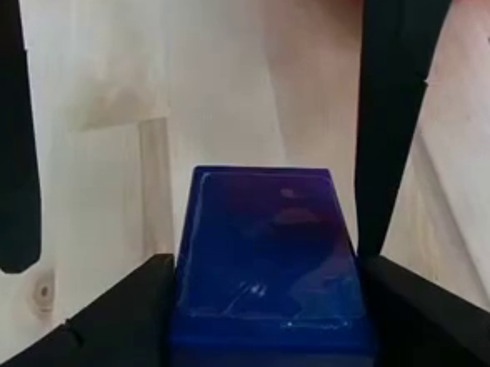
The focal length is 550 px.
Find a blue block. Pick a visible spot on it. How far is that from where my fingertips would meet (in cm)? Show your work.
Where the fingertips would meet: pixel (276, 282), depth ≈ 10.9 cm
Blue block: pixel (272, 329), depth ≈ 8.6 cm
Forward = object depth - fingertip depth = 8.6 - 10.9 = -2.3 cm
Right of the fingertips ≈ -0.3 cm
Down from the fingertips ≈ 0.4 cm
Total distance = √(forward² + right² + down²) = √((-2.3)² + (-0.3)² + 0.4²) = 2.4 cm
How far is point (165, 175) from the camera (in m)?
0.207
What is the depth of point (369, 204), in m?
0.100
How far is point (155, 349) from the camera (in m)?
0.086
